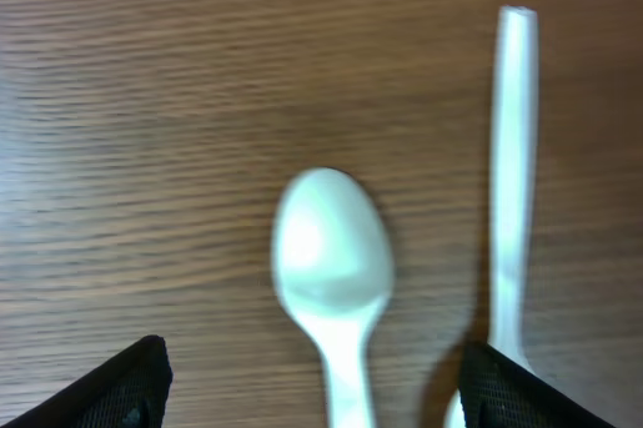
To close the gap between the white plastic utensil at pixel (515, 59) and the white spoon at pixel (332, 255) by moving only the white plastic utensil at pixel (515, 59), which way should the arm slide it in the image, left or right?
Left.
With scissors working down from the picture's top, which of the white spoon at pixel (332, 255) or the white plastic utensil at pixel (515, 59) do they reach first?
The white plastic utensil.
